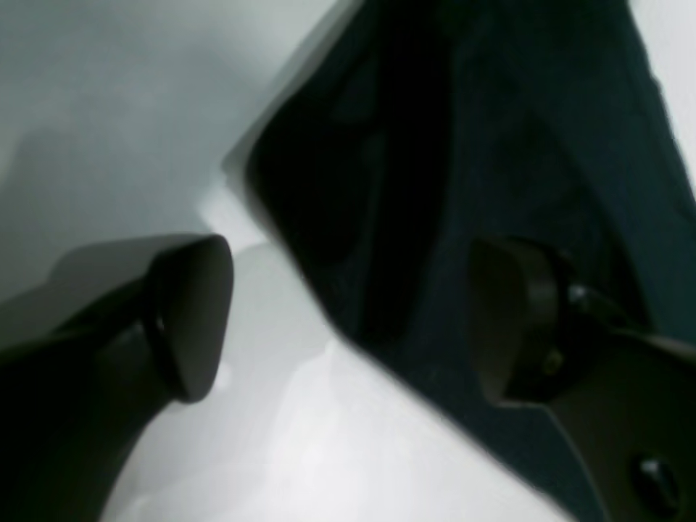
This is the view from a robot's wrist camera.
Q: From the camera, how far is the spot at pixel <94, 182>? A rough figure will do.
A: About 4 inches from the camera.
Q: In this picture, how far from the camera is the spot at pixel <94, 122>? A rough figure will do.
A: Its depth is about 4 inches.
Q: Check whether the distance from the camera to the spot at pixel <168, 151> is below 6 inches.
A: yep
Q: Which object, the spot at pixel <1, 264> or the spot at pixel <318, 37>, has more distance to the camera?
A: The spot at pixel <318, 37> lies farther out.
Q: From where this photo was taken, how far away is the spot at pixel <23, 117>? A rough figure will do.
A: I'd say 4 inches.
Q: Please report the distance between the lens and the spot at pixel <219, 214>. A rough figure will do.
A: 5 inches, roughly.
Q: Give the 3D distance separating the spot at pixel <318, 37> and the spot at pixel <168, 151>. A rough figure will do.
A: About 3 inches.
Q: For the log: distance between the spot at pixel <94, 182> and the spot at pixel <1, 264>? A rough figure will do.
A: Straight line: 1 inch.
